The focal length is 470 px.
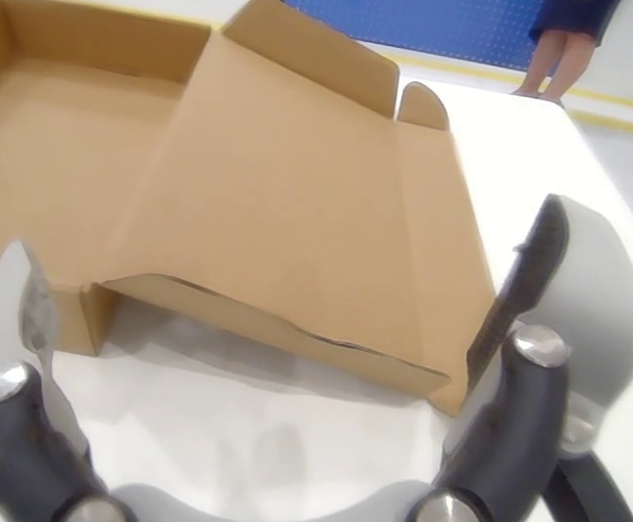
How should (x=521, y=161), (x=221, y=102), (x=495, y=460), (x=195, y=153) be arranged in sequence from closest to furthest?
(x=495, y=460) → (x=195, y=153) → (x=221, y=102) → (x=521, y=161)

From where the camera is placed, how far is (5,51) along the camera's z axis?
0.430 m

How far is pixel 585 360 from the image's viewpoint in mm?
80

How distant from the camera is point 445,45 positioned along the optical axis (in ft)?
7.695

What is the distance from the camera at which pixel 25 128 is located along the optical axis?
38.7cm

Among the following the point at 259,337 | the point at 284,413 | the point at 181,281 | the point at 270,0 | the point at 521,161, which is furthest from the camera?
the point at 521,161

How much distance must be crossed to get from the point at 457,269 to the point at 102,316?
26.2cm

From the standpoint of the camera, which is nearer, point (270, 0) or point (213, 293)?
point (213, 293)

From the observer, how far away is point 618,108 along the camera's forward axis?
2672mm

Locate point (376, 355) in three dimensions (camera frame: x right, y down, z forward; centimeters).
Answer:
(2.9, 4.8, 24.6)

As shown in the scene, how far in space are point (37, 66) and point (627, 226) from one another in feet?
2.027

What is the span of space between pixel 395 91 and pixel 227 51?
178 millimetres

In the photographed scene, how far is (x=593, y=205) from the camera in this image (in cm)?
48.3

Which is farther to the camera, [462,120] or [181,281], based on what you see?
[462,120]

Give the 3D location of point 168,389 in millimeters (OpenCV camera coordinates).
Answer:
(-88, 75, 275)

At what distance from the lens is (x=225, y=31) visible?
1.409 ft

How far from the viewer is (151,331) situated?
295 millimetres

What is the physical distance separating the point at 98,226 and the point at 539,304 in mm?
326

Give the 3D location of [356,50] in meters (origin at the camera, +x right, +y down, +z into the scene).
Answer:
(0.038, -0.210, 0.457)

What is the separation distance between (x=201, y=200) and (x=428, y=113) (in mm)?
314

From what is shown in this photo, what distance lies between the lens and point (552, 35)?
2.041m

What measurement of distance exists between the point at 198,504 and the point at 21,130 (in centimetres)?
34.1
